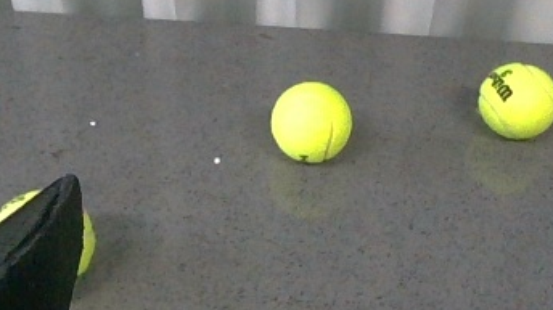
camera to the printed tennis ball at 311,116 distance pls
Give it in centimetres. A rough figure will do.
Somewhere near 51 centimetres.
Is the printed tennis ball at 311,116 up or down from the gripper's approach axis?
The gripper should go down.
